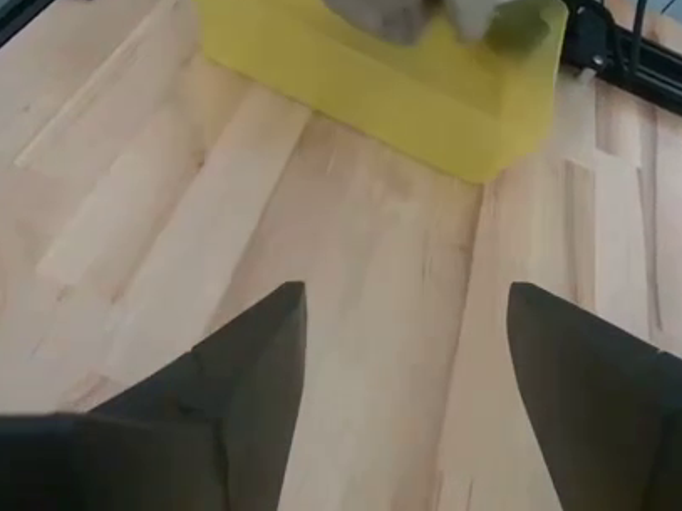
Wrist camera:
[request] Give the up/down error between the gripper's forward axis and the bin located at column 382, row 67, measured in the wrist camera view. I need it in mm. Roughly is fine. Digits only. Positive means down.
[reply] -20
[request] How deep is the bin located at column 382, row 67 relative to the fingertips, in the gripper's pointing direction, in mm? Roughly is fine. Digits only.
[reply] 260
